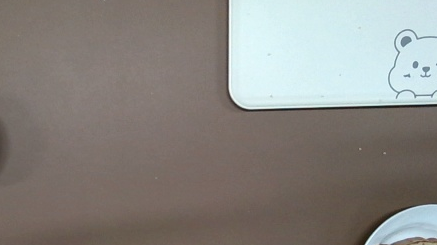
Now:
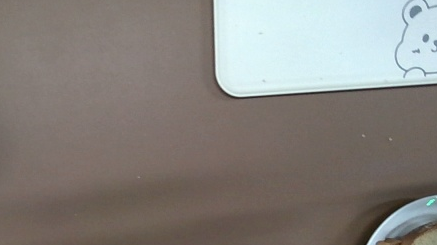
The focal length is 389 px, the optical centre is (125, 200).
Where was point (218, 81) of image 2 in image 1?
[230, 95]
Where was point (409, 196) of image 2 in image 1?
[402, 205]
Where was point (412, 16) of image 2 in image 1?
[403, 45]
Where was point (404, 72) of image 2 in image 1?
[396, 93]
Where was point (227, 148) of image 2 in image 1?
[237, 155]
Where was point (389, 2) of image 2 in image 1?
[382, 32]
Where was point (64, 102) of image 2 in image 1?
[93, 108]
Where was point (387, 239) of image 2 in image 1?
[382, 244]
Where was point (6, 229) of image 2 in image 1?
[33, 220]
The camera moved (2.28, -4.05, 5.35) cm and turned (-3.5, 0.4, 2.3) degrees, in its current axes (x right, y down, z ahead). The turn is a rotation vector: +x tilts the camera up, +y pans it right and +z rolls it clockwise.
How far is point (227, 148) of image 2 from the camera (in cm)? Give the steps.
In image 1: (237, 155)
Lens distortion: small
With the camera's turn undone = (237, 155) rotated by (3.5, -0.4, -2.3) degrees = (233, 126)
Disparity in y = 126 − 148 = -22 px
Pixels from centre = 126 − 200 = -74 px
Depth = (focal length × move down − pixels from centre × move ahead) / disparity = (389 × (-4.05) − (-74) × 5.35) / (-22) = (-1575.45 − (-395.9)) / (-22) = -1179.55 / (-22) = 53.6 cm
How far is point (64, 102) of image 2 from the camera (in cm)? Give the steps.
In image 1: (93, 108)
Lens distortion: small
With the camera's turn undone = (93, 108) rotated by (3.5, -0.4, -2.3) degrees = (86, 84)
Disparity in x = 86 − 64 = 22 px
Pixels from centre = 86 − 125 = -39 px
Depth = (focal length × move right − pixels from centre × move ahead) / disparity = (389 × 2.28 − (-39) × 5.35) / 22 = (886.92 − (-208.65)) / 22 = 1095.57 / 22 = 49.8 cm
